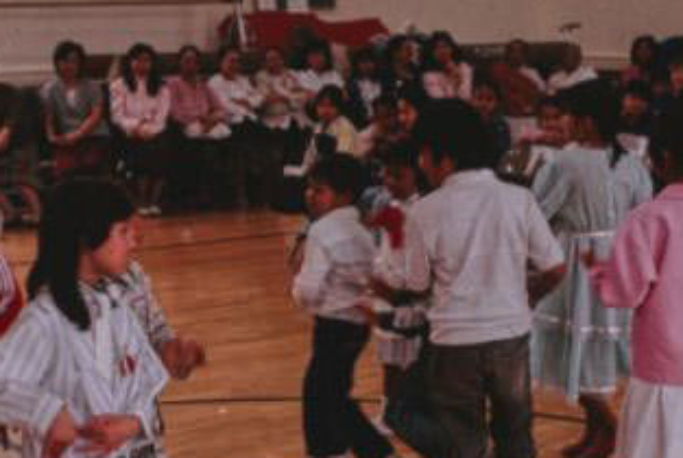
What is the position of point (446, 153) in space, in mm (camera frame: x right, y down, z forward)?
(271, -194, 4210)

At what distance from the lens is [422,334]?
15.3 feet

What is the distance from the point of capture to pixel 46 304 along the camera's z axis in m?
3.23

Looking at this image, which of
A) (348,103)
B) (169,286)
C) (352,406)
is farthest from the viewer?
(348,103)

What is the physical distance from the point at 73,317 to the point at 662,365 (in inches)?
68.1

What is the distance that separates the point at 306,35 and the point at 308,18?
0.67 m

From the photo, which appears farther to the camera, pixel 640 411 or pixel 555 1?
pixel 555 1

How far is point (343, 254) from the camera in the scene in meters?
4.78

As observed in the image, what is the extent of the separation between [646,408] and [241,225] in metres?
6.93

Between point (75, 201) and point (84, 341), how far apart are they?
28 centimetres

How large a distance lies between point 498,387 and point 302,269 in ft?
2.76

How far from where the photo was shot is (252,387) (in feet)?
21.1

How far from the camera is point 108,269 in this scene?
3.28 metres

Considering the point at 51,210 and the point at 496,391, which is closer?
the point at 51,210

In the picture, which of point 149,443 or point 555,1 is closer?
point 149,443

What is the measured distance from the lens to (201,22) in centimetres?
1380

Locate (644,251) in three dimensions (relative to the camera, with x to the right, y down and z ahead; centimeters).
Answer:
(78, 6, 421)

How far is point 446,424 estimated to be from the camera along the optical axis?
4.25m

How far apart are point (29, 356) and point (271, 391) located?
3.22m

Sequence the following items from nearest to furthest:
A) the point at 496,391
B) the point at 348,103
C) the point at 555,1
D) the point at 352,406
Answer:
1. the point at 496,391
2. the point at 352,406
3. the point at 348,103
4. the point at 555,1

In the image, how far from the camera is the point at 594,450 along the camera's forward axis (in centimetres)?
545

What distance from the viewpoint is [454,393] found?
4240 millimetres

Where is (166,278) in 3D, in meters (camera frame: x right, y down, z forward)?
(-0.96, 0.27, 8.92)
